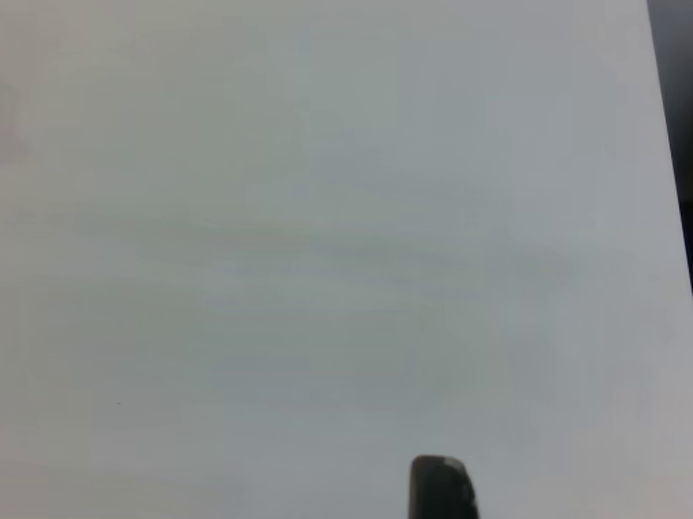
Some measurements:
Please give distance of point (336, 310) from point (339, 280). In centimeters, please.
around 2.2 centimeters
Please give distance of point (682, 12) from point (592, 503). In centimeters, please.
around 75.4 centimeters
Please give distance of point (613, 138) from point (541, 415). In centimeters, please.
around 22.8 centimeters
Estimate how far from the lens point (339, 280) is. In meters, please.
around 0.539 meters
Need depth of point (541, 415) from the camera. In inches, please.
around 19.8 inches
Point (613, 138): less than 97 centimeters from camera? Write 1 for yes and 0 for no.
1
